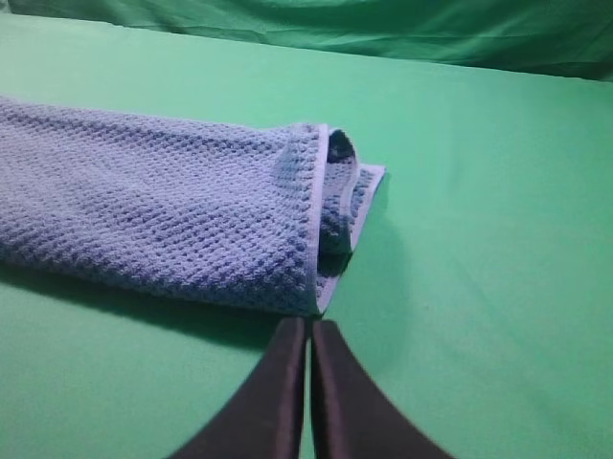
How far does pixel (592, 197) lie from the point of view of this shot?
39.7 centimetres

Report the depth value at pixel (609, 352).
27.3 centimetres

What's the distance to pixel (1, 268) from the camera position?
32.7 centimetres

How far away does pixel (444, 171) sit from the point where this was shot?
43.0 centimetres

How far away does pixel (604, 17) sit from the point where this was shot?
59.3 centimetres

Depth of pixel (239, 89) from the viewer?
58.4 centimetres

